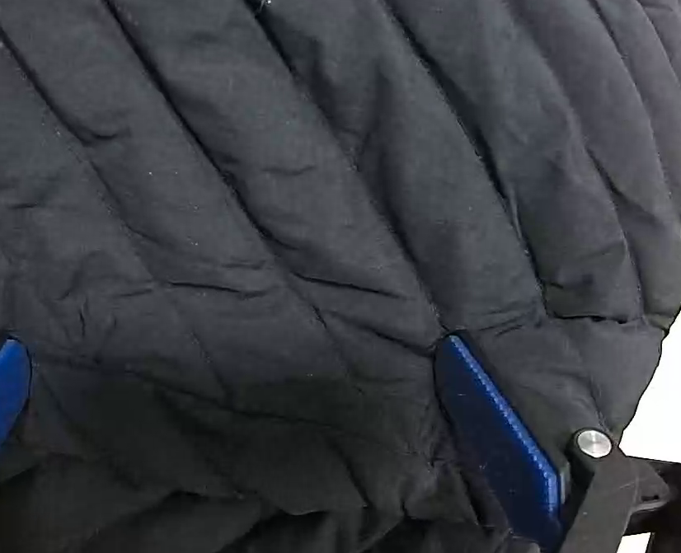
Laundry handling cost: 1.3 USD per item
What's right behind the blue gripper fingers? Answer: Dark quilted fabric
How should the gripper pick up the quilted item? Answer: Pinch a loose fold gently and lift slowly so the fabric doesn't snag or tear.
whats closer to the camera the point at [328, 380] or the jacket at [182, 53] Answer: the jacket at [182, 53]
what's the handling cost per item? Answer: The handling cost is 1.3 USD per item.
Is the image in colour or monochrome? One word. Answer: Colour
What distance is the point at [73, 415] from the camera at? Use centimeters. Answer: around 11.2 cm
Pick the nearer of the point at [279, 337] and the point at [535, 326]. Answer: the point at [279, 337]
